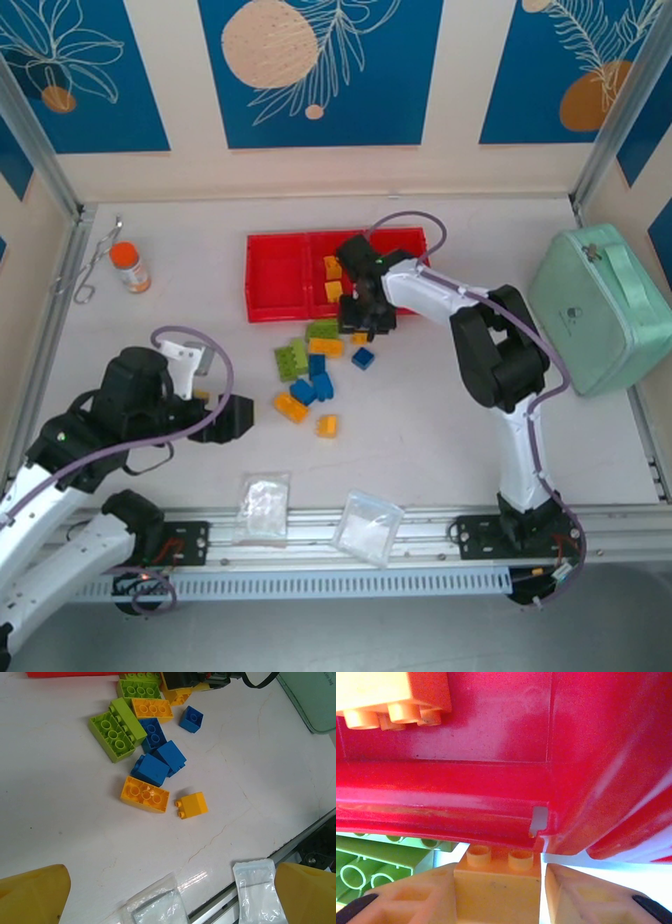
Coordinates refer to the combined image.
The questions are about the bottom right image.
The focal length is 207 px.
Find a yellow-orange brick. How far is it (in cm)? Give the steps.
Location: (496, 879)
Opposite edges: (454, 884), (540, 884)
Apparent size = 540 - 454 = 86 px
Physical size: about 3.1 cm
Depth = focal length * physical size / apparent size = 207 * 3.1 / 86 = 7.5 cm
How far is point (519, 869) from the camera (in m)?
0.074
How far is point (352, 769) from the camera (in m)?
0.073
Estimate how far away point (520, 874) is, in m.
0.071
